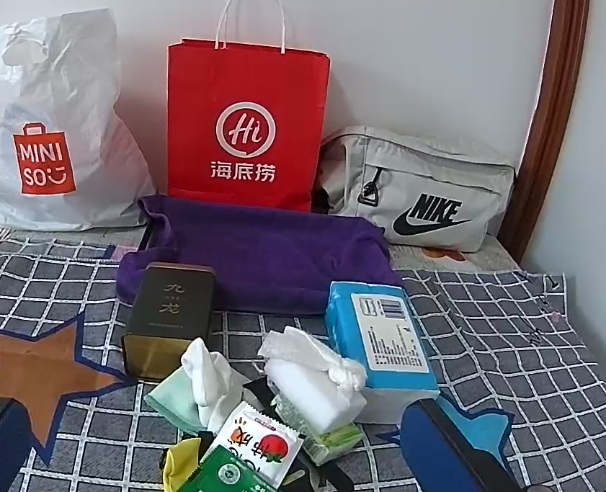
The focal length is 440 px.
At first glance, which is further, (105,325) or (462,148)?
(462,148)

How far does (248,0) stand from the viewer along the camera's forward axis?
638mm

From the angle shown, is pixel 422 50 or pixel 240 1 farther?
pixel 422 50

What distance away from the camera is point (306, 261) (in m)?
0.624

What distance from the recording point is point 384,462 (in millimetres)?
368

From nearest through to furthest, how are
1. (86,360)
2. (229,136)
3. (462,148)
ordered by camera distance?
1. (86,360)
2. (229,136)
3. (462,148)

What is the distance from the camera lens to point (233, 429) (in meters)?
0.323

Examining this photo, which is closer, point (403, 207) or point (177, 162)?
point (177, 162)

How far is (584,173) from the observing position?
2.435ft

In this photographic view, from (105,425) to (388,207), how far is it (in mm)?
528

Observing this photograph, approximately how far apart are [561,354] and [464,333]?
171 millimetres

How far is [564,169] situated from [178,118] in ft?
2.459

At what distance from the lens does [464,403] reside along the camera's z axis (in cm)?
45.4

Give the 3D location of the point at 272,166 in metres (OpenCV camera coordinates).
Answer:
(-0.045, -0.121, 0.662)

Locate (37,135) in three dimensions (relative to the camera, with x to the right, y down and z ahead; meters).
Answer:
(-0.336, -0.151, 0.486)

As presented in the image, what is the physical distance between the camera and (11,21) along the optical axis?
1.836 feet

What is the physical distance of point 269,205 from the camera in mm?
695

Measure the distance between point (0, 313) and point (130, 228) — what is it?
0.249 m

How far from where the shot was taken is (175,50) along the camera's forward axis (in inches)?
21.80

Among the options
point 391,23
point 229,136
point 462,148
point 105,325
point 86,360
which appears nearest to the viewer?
point 86,360

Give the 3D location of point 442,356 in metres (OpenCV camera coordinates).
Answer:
(0.173, 0.130, 0.512)

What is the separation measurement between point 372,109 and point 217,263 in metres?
0.410

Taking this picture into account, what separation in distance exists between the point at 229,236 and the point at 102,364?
0.297 metres
